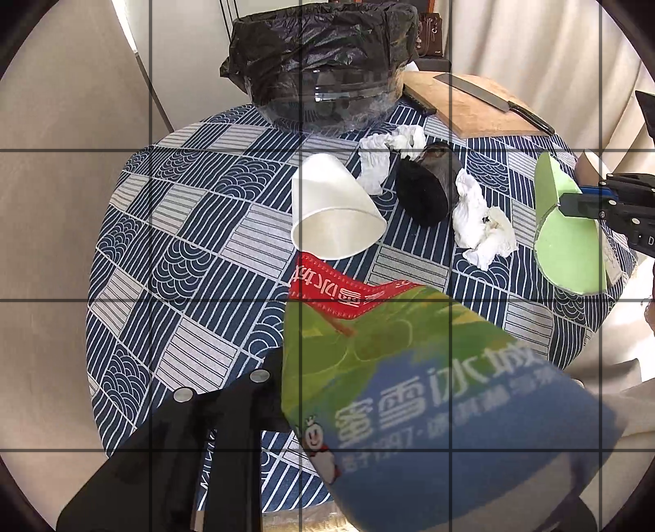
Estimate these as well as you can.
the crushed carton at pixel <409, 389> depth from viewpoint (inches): 2
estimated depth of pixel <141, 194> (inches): 12
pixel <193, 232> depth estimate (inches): 11
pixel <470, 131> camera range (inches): 12
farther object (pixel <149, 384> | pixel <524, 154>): pixel <524, 154>
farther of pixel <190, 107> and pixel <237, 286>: pixel <190, 107>
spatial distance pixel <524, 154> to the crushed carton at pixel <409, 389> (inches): 19
